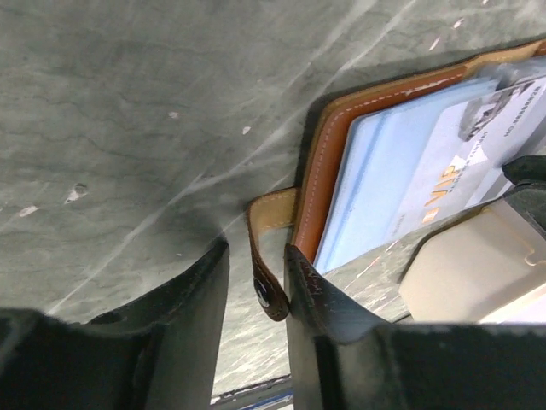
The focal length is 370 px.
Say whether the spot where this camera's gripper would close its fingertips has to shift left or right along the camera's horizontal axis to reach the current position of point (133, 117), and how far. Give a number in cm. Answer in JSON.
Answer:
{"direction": "left", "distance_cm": 2.7}

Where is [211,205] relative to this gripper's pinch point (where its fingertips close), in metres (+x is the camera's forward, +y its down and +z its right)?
(-0.022, -0.018, -0.014)

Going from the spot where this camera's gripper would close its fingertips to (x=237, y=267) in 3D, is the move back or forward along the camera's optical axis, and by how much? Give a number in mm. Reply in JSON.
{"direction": "forward", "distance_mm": 19}

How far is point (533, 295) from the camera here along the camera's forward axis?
0.228 metres

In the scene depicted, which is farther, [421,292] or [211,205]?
[421,292]

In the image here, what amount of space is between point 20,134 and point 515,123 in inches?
7.06

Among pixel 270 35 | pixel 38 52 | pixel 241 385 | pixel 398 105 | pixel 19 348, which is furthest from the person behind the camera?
pixel 241 385

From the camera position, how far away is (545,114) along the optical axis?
16.5 cm

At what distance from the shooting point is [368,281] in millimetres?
271

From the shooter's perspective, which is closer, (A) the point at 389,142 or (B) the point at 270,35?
(B) the point at 270,35

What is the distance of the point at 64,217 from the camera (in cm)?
10.2

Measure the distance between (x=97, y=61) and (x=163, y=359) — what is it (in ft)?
0.199

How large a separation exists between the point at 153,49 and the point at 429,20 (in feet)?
0.270

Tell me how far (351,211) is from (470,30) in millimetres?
74

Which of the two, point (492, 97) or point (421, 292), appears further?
point (421, 292)

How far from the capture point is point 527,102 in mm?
149

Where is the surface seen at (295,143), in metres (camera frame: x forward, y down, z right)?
(0.123, -0.020, 0.008)

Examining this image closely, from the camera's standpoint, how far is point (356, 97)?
0.112 m

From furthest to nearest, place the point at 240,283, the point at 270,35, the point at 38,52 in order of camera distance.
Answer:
the point at 240,283, the point at 270,35, the point at 38,52

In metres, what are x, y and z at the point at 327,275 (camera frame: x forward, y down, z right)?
(0.225, 0.043, 0.033)

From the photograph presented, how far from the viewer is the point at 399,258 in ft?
0.870

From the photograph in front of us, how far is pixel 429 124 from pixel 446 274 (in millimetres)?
151

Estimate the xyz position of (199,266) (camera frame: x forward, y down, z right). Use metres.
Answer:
(0.112, 0.019, -0.023)

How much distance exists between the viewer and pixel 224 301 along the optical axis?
141 mm

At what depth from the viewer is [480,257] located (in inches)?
9.61

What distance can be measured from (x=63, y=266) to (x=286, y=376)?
0.321 meters

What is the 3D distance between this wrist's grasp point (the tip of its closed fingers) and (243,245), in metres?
0.009
